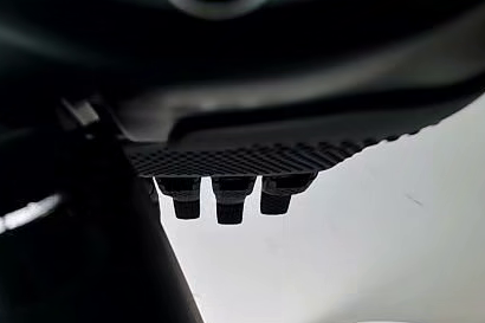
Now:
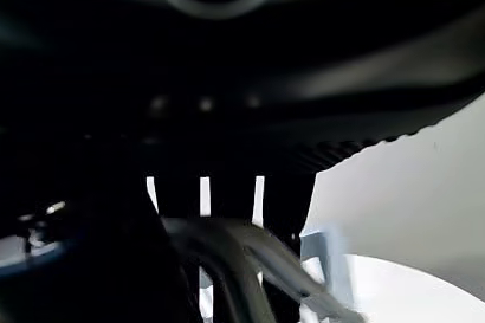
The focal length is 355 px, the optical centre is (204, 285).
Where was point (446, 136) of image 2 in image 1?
[441, 209]
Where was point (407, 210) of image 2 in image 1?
[427, 273]
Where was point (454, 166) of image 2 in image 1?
[458, 229]
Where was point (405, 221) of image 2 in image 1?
[429, 283]
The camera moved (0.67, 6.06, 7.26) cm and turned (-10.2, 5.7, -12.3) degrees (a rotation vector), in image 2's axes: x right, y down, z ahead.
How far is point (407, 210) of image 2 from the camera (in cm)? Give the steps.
In image 1: (427, 273)
Lens distortion: small
Corrected for the turn = (427, 273) rotated by (10.2, -5.7, 12.3) degrees = (387, 254)
Shift in y = 254 - 210 = 44 px
Pixels from centre = 254 - 285 = -31 px
Depth = (focal length * move down - pixels from centre * move ahead) / shift = (355 * 6.06 - (-31) * 7.26) / 44 = (2151.3 - (-225.06)) / 44 = 2376.36 / 44 = 54.0 cm
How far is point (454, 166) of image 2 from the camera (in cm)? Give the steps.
In image 1: (458, 229)
Lens distortion: small
Corrected for the turn = (458, 229) rotated by (10.2, -5.7, 12.3) degrees = (427, 219)
Shift in y = 219 - 166 = 53 px
Pixels from centre = 219 - 285 = -66 px
Depth = (focal length * move down - pixels from centre * move ahead) / shift = (355 * 6.06 - (-66) * 7.26) / 53 = (2151.3 - (-479.16)) / 53 = 2630.46 / 53 = 49.6 cm
